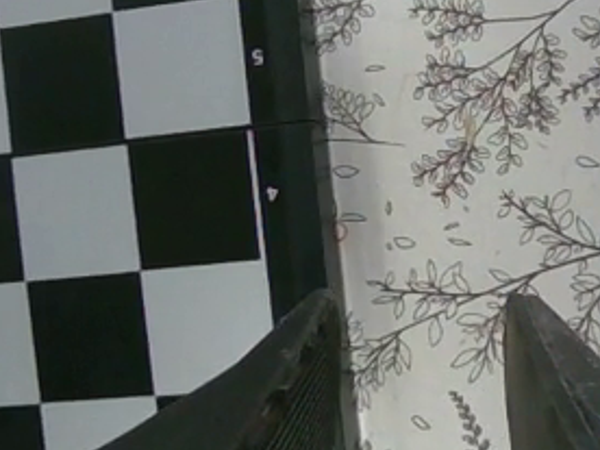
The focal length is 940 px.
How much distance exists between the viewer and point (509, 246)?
0.232 meters

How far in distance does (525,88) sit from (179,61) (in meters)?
0.086

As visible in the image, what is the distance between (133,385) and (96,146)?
0.061 m

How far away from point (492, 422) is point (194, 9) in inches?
5.00

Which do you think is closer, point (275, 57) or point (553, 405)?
point (553, 405)

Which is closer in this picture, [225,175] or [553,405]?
[553,405]

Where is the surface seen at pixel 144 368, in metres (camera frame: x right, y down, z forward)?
(-0.038, 0.036, 0.244)

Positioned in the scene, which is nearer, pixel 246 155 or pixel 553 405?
pixel 553 405

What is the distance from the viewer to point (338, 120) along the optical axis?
9.56 inches

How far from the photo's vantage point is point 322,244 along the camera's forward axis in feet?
0.756

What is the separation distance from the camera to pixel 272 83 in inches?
9.07

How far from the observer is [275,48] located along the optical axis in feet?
0.754

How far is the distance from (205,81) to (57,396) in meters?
0.089

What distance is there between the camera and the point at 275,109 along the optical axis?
23.1 centimetres

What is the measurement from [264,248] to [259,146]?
0.082 feet

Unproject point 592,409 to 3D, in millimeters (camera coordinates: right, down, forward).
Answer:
(29, 19, 92)

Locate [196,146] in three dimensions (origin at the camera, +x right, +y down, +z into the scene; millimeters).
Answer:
(-25, -19, 237)

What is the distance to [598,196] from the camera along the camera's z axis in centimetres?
22.5

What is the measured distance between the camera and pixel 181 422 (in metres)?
0.095

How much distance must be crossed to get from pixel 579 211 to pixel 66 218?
5.08 inches

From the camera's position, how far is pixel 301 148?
0.230 meters
